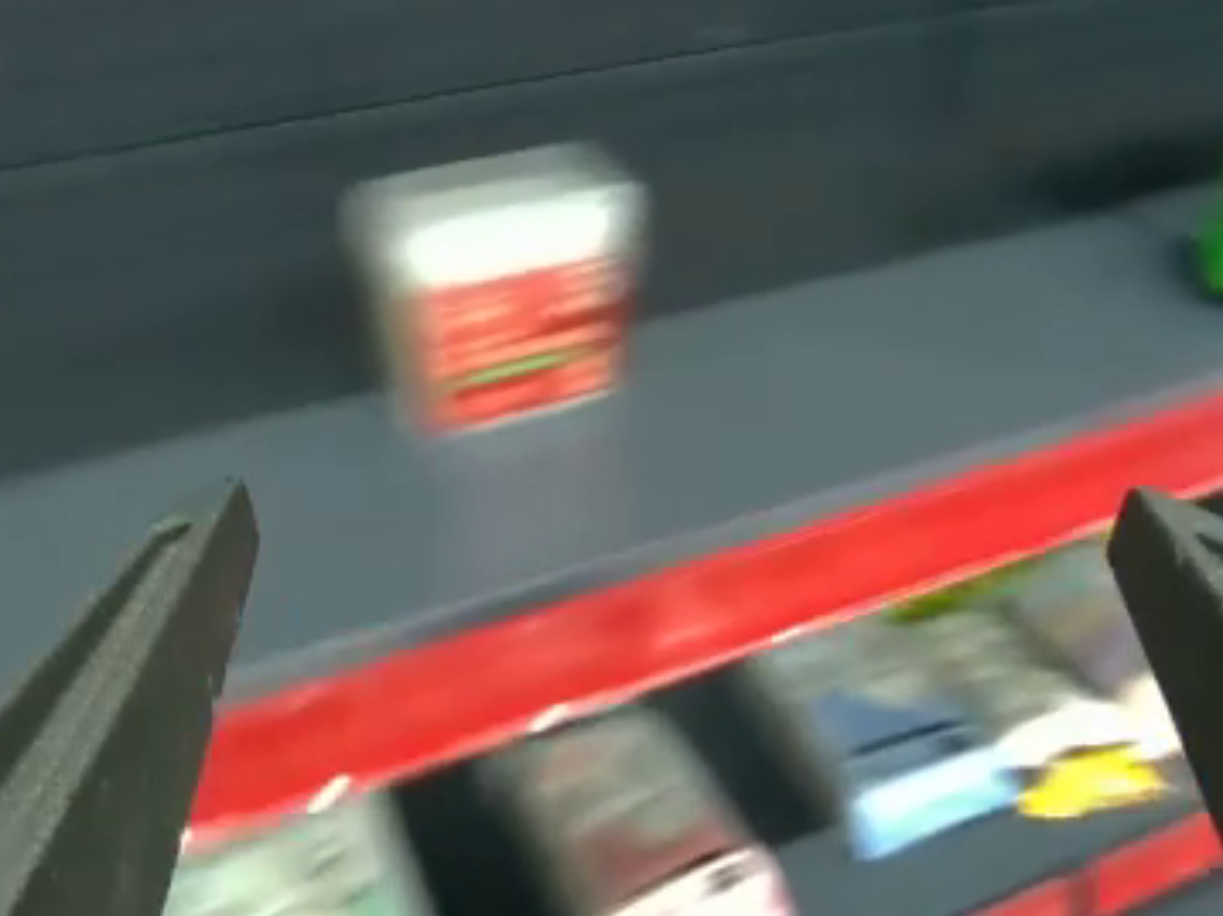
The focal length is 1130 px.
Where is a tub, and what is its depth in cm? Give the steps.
Pixel: (500, 285)
Opposite edges: (486, 160), (536, 411)
Span in pixels = sqrt((536 - 486)**2 + (411 - 160)**2) = 256 px
Actual span ~ 9.7 cm
Distance = focal length * actual span / span in pixels = 1130 * 9.7 / 256 = 42.8 cm
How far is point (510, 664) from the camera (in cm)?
38.7
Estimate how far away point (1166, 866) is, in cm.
80.6
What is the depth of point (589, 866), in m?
0.743
